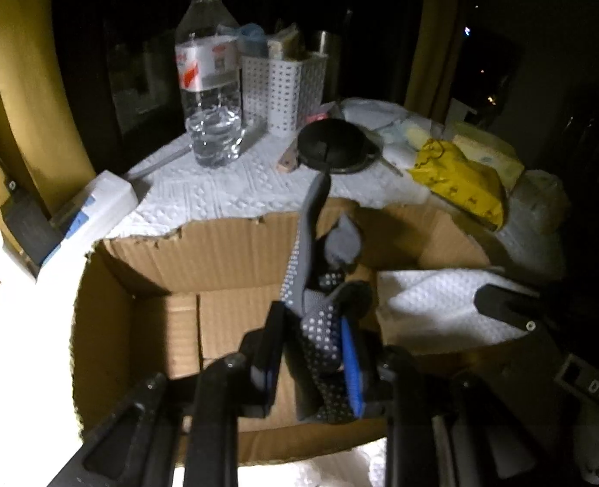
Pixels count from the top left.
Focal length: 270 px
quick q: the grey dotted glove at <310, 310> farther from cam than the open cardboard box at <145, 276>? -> No.
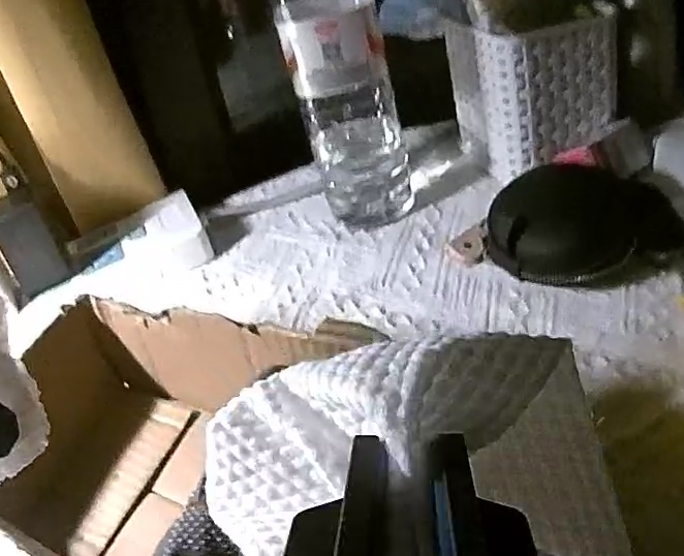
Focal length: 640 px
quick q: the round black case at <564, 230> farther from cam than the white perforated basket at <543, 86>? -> No.
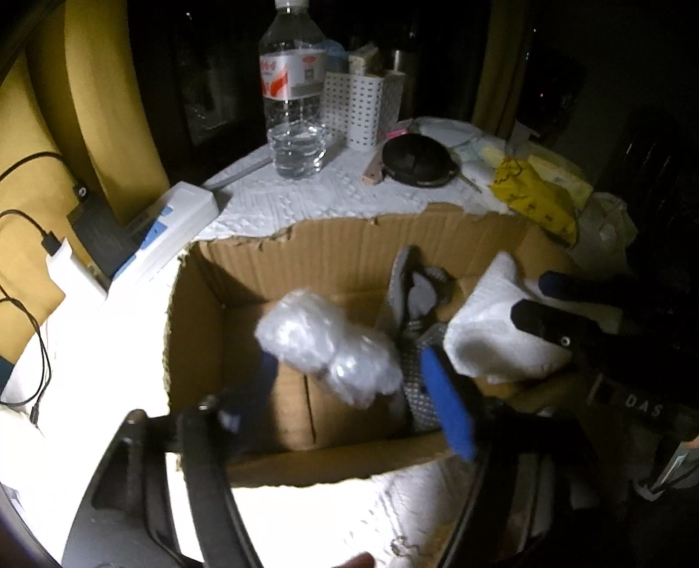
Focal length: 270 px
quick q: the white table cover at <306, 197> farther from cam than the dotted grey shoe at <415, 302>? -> Yes.
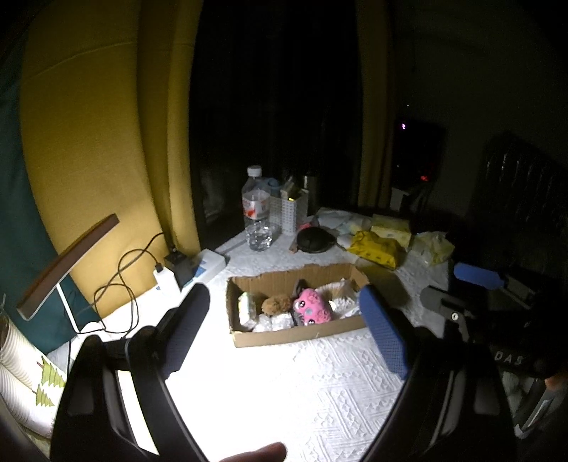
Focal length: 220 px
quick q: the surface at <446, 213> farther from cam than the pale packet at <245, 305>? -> Yes.
